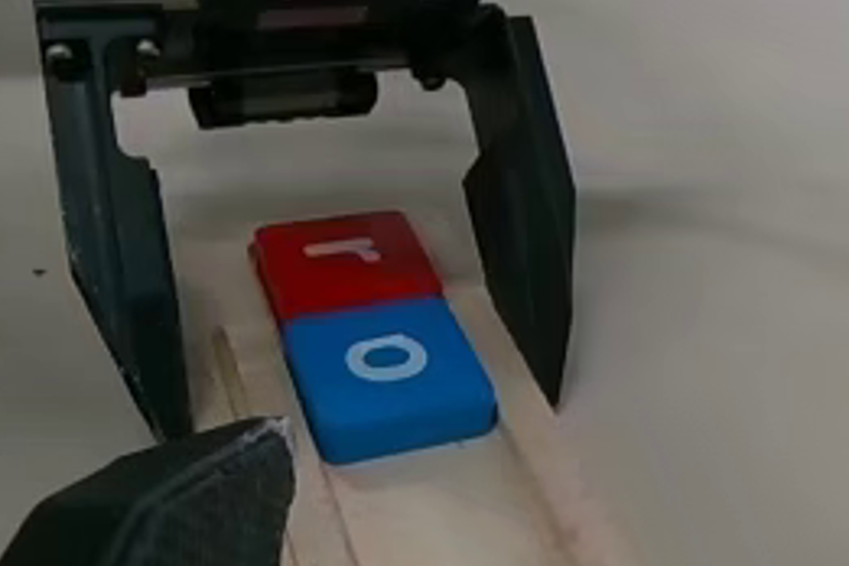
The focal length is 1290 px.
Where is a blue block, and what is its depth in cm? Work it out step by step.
Position in the image: (388, 375)
Endpoints: (301, 396), (476, 358)
Span in the image = sqrt((476 - 301)^2 + (396 - 358)^2) = 179 px
True span: about 3.2 cm
Distance from the camera = focal length * true span / span in the image = 1290 * 3.2 / 179 = 23.1 cm
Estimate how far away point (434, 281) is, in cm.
25.0
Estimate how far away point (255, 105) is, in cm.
24.8
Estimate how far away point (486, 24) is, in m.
0.246
